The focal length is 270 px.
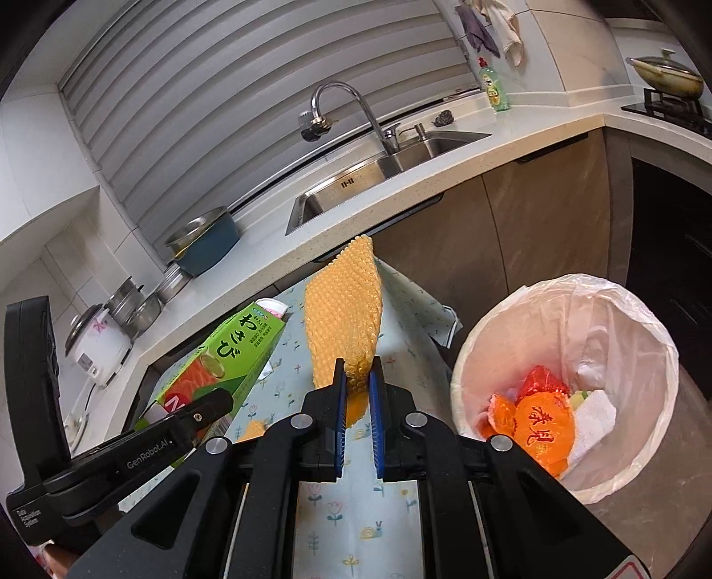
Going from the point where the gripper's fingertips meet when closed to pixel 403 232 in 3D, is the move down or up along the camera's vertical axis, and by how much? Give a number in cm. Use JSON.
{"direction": "up", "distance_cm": 17.4}

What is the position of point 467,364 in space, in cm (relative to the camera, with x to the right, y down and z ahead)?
(11.4, 6.8, 26.8)

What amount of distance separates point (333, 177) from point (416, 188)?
542 millimetres

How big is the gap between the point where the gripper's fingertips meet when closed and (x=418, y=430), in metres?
0.058

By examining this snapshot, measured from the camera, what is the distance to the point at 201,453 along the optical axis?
59 mm

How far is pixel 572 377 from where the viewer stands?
0.313m

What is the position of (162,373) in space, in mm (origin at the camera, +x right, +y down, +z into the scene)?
(-586, 219, 656)

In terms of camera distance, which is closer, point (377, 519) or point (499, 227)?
point (377, 519)

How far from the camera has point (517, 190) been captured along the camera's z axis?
1.733 feet

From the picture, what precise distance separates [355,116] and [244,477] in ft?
3.733

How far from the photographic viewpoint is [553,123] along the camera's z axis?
44.7cm

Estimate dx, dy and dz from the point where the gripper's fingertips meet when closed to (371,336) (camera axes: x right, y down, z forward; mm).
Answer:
(6, -18, 9)

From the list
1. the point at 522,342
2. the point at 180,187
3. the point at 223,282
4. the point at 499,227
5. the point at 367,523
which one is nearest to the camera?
the point at 367,523

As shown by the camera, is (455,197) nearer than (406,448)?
No

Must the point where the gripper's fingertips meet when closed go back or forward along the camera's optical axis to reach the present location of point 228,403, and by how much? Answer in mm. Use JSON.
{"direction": "forward", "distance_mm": 28}

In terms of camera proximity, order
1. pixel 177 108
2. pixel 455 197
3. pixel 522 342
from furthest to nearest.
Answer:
pixel 177 108 → pixel 455 197 → pixel 522 342

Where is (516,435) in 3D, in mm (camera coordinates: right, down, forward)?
(187, 160, 259)

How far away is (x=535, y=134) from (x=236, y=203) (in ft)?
3.492

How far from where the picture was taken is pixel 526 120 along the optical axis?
0.533 meters

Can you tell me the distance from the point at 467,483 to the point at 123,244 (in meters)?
1.486

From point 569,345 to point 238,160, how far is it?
116.6 cm

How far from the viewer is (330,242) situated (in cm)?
52.8

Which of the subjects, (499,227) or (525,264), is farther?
(525,264)

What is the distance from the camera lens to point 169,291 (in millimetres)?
873

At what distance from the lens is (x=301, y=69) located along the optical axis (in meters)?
0.754

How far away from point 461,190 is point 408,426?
1.805ft

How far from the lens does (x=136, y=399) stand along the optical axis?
0.534m
